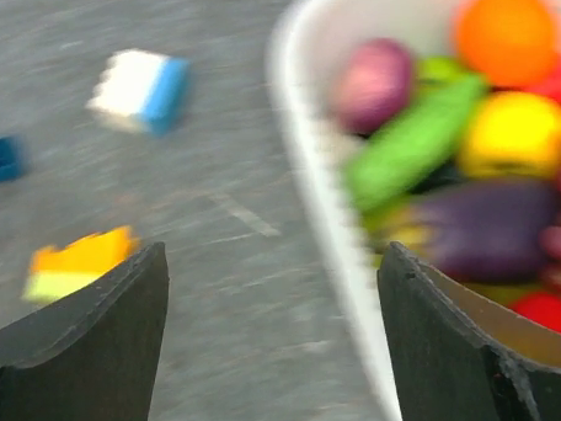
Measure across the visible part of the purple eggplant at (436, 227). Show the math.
Real size ≈ 9.6 cm
Edges: (380, 225), (542, 231)
Size in pixels = √((542 − 380)² + (231 − 225)²) = 162 px
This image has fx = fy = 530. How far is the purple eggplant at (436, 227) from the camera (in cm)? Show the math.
Distance from the camera = focal length × real size / size in pixels = 530 × 9.6 / 162 = 31.4 cm
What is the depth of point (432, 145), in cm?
36.9
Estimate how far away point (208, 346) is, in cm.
40.6
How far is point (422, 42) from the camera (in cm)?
42.0
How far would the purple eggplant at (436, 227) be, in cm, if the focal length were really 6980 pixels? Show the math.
Distance from the camera = focal length × real size / size in pixels = 6980 × 9.6 / 162 = 413.6 cm
